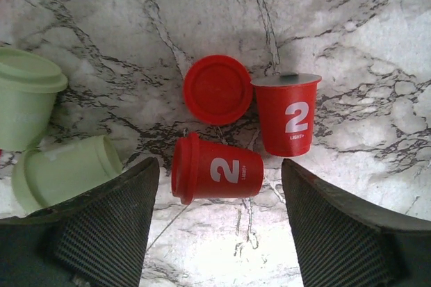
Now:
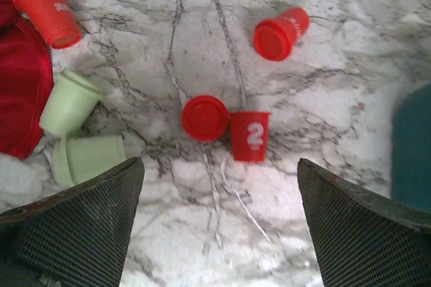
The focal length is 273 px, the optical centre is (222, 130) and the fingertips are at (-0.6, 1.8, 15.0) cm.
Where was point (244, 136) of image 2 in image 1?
[280, 123]
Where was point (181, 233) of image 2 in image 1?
[205, 237]
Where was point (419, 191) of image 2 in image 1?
out of view
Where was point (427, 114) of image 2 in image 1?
out of view
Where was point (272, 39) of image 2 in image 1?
out of view
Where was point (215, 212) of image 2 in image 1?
[245, 210]
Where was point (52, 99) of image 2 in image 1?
out of view
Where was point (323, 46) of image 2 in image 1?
out of view
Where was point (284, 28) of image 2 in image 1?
out of view
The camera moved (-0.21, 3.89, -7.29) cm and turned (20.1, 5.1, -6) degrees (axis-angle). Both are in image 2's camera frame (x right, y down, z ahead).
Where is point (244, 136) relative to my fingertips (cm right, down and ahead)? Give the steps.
In image 1: (280, 123)
Lens distortion: small
Without the rotation = (280, 123) rotated by (-20.1, -5.1, 6) degrees = (253, 227)
Parallax in y = 227 - 136 = 91 px
Pixels from centre = 227 - 130 = 97 px
Depth = (focal length × move down - pixels from centre × move ahead) / parallax = (273 × 3.89 - 97 × (-7.29)) / 91 = (1061.97 - (-707.13)) / 91 = 1769.1 / 91 = 19.4 cm
Right of the camera = (x - centre x) × depth / focal length = (244 - 222) × 19.4 / 273 = 1.6 cm
Down from the camera = (y - centre y) × depth / focal length = (136 - 130) × 19.4 / 273 = 0.4 cm
From the fingertips = (right, down, depth) - fingertips = (1.6, 0.4, 19.4) - (-0.6, 1.8, 15.0) = (2.2, -1.4, 4.4) cm
Is that point where the fingertips would close? no
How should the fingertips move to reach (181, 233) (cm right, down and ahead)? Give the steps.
In image 1: (205, 237)
Lens distortion: small
Without the rotation = (205, 237) rotated by (-20.1, -5.1, 6) degrees = (153, 369)
Parallax in y = 369 - 233 = 136 px
Pixels from centre = 369 - 130 = 239 px
Depth = (focal length × move down - pixels from centre × move ahead) / parallax = (273 × 3.89 - 239 × (-7.29)) / 136 = (1061.97 - (-1742.31)) / 136 = 2804.28 / 136 = 20.6 cm
Right of the camera = (x - centre x) × depth / focal length = (181 - 222) × 20.6 / 273 = -3.1 cm
Down from the camera = (y - centre y) × depth / focal length = (233 - 130) × 20.6 / 273 = 7.8 cm
From the fingertips = (right, down, depth) - fingertips = (-3.1, 7.8, 20.6) - (-0.6, 1.8, 15.0) = (-2.5, 6.0, 5.6) cm
Is that point where the fingertips would close? no
